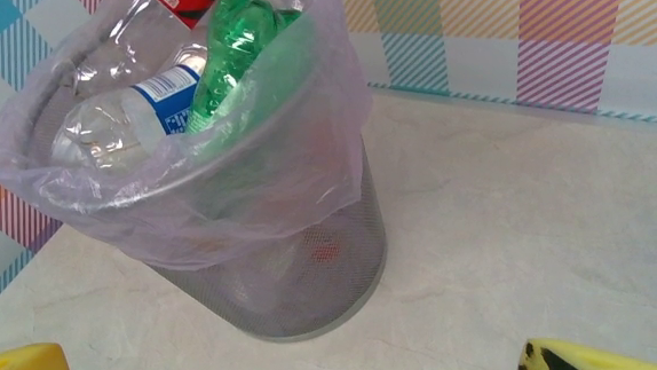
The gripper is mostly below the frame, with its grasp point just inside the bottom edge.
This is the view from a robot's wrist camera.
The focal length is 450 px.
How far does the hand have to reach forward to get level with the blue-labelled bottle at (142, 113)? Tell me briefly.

The blue-labelled bottle at (142, 113): 0.207m.

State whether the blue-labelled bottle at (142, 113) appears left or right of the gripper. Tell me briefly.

My answer: left.

